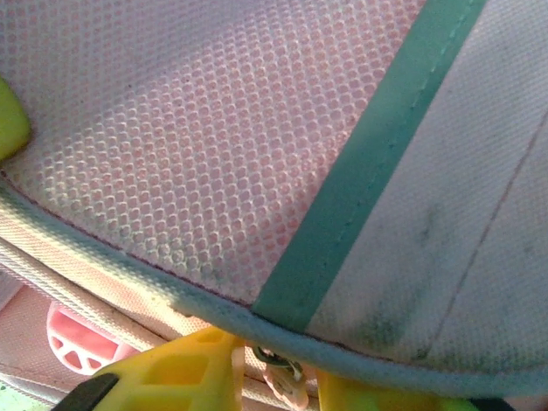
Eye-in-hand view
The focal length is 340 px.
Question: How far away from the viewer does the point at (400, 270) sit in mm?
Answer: 66 mm

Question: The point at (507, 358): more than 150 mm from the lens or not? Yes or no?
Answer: no

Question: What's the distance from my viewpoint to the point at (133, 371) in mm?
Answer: 65 mm

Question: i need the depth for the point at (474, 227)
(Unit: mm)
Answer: 67 mm

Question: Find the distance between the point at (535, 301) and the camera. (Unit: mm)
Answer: 65 mm

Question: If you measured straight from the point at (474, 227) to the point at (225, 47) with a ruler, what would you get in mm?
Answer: 66 mm

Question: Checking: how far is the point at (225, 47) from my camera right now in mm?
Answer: 79 mm

